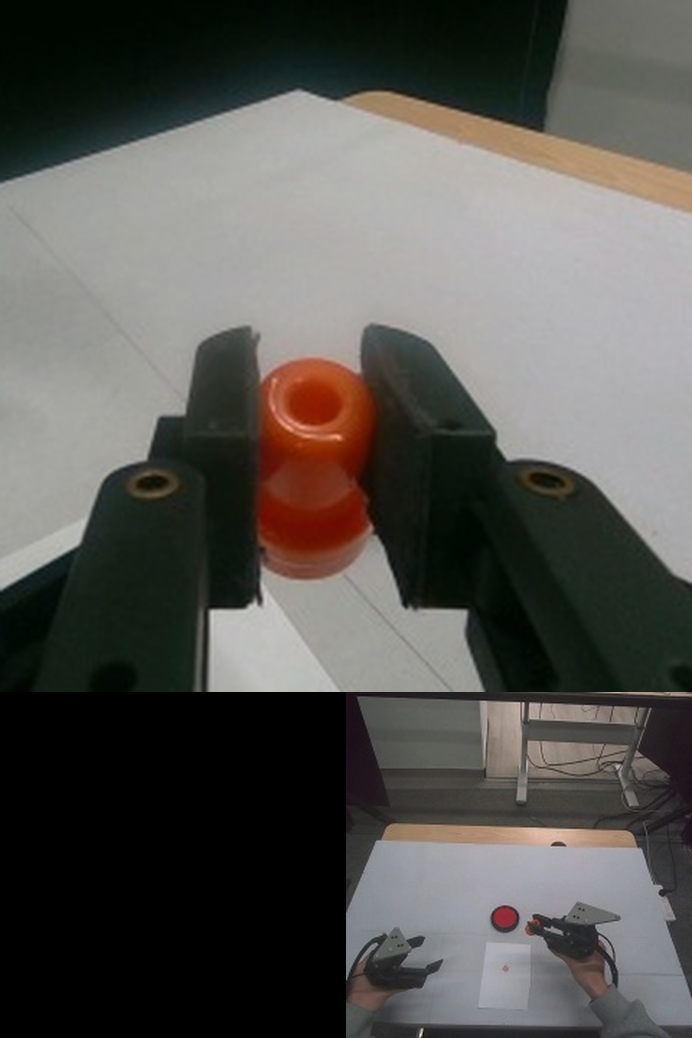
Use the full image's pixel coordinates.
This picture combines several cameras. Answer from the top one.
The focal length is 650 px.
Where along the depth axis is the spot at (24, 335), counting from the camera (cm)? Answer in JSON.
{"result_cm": 30.9}

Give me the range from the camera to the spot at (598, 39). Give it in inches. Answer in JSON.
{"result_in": 62.8}

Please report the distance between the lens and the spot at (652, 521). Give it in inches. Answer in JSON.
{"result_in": 8.8}

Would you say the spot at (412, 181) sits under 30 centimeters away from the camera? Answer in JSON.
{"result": false}

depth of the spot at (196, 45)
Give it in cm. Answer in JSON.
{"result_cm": 66.4}

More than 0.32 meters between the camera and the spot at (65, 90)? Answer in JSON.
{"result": true}

